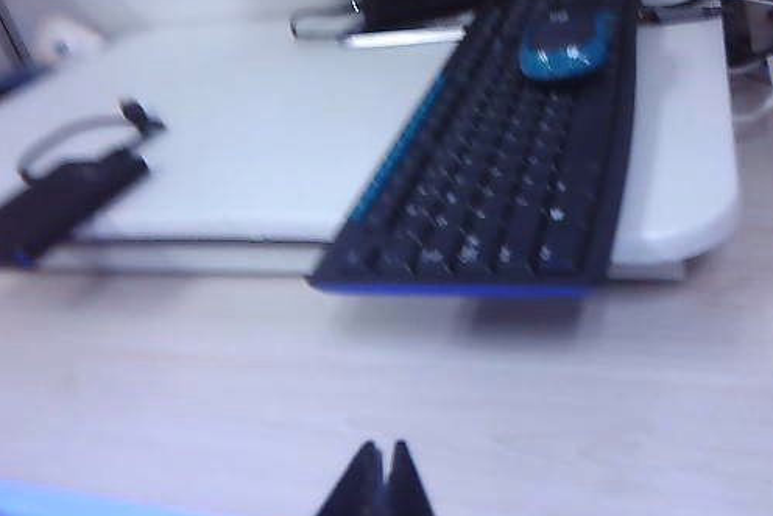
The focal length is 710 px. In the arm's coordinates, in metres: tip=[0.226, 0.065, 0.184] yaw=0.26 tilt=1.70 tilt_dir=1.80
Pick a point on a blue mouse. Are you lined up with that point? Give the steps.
Blue mouse: pixel (566, 44)
Going straight down, the gripper lands: below the image
Offset right in the image ~ 0.064 m
Offset up in the image ~ 0.358 m
Image right, in the arm's axes = (cos(yaw), sin(yaw)) = (cos(0.26), sin(0.26)) = (0.966, 0.257)
Image up, in the arm's axes = (-sin(yaw), cos(yaw)) = (-0.257, 0.966)
Move = offset right * image right + offset up * image up = 0.064 * (0.966, 0.257) + 0.358 * (-0.257, 0.966) = (-0.030, 0.362) m
Target = tip + move = (0.226, 0.065) + (-0.030, 0.362) = (0.196, 0.427) m
Length of the move = sqrt((-0.030)**2 + 0.362**2) = 0.363 m
Lined up (within 0.02 m)? 0.363 >= 0.02, so no
